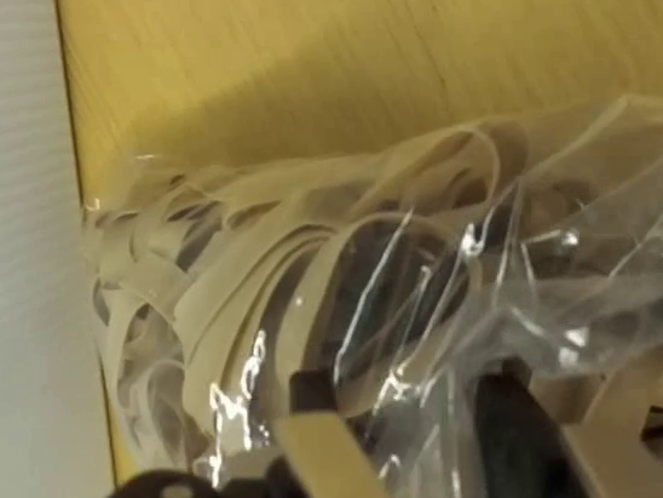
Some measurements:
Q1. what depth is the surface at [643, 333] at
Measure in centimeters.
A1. ~17.9 centimeters.

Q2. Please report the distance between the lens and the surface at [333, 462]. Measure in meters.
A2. ~0.123 meters.

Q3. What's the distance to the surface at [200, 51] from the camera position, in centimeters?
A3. ~32.4 centimeters.

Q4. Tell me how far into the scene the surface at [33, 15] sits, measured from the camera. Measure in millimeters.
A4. ~337 millimeters.

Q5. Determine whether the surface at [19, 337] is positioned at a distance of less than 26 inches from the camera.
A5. Yes.

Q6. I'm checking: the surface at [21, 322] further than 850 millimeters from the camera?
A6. No.

